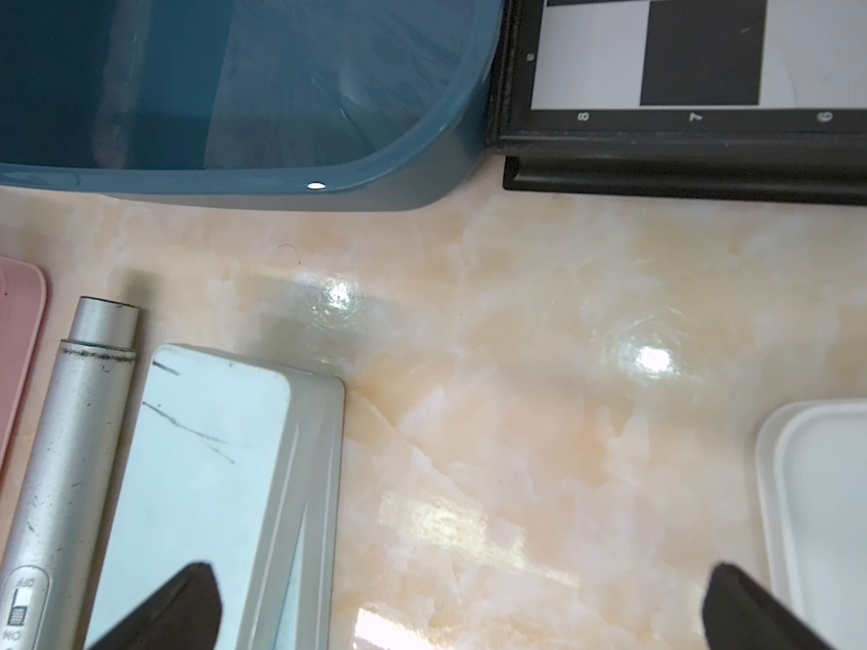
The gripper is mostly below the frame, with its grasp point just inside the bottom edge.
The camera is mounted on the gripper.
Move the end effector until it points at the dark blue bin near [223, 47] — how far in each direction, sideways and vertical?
5.0 inches left and 3.5 inches up, roughly.
